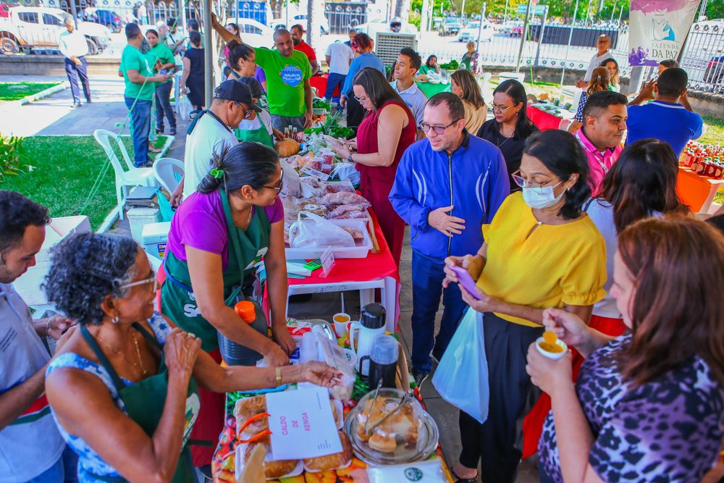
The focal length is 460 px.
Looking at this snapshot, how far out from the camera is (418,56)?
577 centimetres

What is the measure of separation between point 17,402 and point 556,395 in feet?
5.47

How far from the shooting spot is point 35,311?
10.2ft

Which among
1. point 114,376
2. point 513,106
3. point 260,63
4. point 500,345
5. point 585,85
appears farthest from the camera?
point 585,85

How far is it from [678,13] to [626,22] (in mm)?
16873

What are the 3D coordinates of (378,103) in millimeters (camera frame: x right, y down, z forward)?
(130, -1101, 3703)

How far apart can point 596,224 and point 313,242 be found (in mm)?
1582

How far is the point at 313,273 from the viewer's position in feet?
9.18

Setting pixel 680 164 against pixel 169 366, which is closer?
pixel 169 366

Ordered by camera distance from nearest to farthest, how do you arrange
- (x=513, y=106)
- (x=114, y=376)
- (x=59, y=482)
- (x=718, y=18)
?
(x=114, y=376)
(x=59, y=482)
(x=513, y=106)
(x=718, y=18)

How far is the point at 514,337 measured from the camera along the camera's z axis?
6.82ft

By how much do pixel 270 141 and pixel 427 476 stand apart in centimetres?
323

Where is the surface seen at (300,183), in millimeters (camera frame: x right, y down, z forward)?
(-502, -475, 3797)

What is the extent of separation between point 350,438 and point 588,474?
0.76 metres

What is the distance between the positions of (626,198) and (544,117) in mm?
6729

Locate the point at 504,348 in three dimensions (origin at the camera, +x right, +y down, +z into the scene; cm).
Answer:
(65, 49, 211)

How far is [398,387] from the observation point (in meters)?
1.89

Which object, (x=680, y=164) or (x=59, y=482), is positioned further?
(x=680, y=164)

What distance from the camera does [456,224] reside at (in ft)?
8.61

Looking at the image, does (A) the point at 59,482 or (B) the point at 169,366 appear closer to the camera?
(B) the point at 169,366

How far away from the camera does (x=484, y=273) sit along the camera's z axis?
2.20m

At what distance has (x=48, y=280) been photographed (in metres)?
1.34

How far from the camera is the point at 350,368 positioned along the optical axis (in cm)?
185
